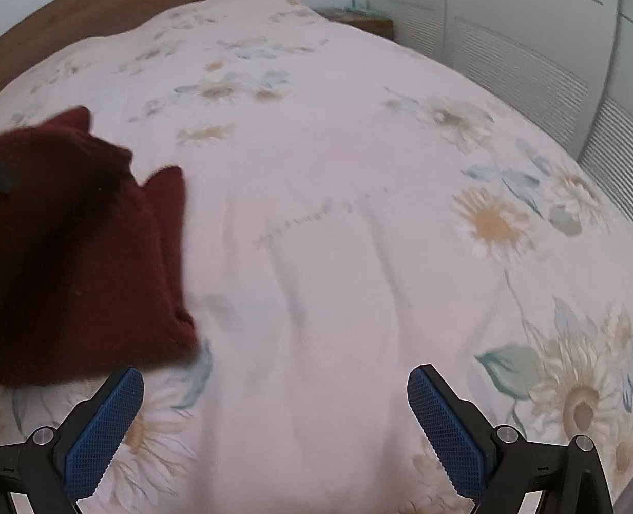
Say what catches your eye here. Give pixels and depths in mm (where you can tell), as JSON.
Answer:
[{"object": "wooden headboard", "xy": [130, 10]}, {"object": "bed cover", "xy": [336, 179], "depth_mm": 306}, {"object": "wardrobe", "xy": [515, 26]}, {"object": "garment", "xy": [63, 257]}]

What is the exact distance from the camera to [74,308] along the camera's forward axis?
0.648 feet

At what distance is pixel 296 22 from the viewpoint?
0.838 metres

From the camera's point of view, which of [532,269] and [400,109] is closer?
[532,269]

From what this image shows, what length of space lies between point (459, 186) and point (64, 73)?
132.1cm

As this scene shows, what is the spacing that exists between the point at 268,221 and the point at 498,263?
20.5 cm

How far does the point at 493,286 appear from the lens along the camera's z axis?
228 millimetres

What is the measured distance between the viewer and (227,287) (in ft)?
0.775

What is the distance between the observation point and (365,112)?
38.9 centimetres

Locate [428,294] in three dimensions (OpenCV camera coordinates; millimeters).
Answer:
(84, 27, 226)

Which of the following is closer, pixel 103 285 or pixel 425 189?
pixel 103 285

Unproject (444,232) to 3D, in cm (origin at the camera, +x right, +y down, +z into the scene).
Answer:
(11.3, -2.2, 26.3)

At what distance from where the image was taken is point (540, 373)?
18.1 cm

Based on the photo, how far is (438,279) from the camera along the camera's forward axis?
23.5cm

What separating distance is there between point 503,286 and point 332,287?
14.3cm

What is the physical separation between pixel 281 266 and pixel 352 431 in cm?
13.3

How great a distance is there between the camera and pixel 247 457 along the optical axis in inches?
6.35
